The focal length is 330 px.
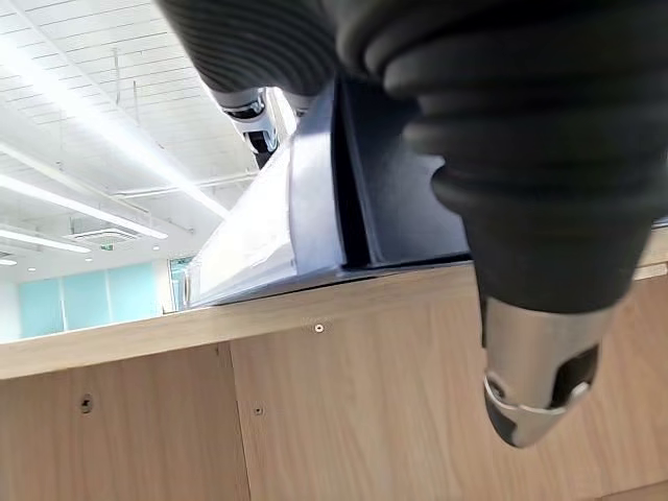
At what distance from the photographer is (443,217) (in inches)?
3.17

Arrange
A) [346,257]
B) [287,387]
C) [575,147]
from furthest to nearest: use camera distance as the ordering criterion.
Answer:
[287,387] → [346,257] → [575,147]

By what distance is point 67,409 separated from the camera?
19.4cm

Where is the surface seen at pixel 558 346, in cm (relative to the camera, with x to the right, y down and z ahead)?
(4.7, 1.7, 7.0)

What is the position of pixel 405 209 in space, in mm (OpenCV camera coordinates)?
(16, -14, 78)

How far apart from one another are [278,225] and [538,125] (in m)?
0.064

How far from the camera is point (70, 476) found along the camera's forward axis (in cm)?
18.6

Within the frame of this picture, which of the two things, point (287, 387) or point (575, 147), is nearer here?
point (575, 147)

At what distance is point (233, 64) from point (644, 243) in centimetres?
8.9

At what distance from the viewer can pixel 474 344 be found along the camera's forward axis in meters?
0.398

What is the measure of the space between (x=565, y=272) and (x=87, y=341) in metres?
0.196

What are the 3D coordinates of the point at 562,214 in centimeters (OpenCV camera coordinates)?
(3.7, -0.9, 5.4)

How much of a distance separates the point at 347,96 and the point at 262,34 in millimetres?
21

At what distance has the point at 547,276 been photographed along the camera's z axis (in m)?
0.062

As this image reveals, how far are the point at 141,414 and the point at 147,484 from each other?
4.8 centimetres

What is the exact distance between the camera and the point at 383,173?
0.253 ft

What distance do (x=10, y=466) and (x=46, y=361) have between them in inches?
2.26

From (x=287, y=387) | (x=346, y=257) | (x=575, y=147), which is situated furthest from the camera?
(x=287, y=387)

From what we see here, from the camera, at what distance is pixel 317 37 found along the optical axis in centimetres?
7.9

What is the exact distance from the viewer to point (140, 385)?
249 millimetres

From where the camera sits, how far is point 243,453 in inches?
15.26

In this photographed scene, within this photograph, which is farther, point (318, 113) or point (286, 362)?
point (286, 362)

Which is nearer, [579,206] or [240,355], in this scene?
[579,206]
